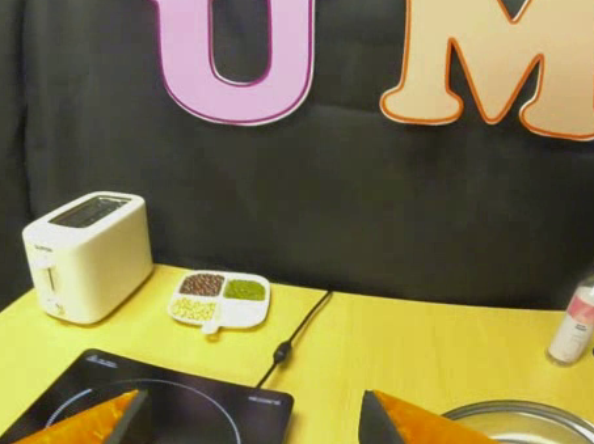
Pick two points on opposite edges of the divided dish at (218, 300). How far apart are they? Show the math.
Real span ≈ 15.8 cm
Edge pixels: (169, 303), (270, 303)
Span in pixels = 270 - 169 = 101 px
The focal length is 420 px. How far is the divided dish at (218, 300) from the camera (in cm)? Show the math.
Distance from the camera = focal length × real span / span in pixels = 420 × 15.8 / 101 = 65.7 cm
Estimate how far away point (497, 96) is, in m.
0.476
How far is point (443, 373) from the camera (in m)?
0.490
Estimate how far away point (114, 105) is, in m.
0.657
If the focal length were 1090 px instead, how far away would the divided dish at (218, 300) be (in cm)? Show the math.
Distance from the camera = focal length × real span / span in pixels = 1090 × 15.8 / 101 = 170.5 cm
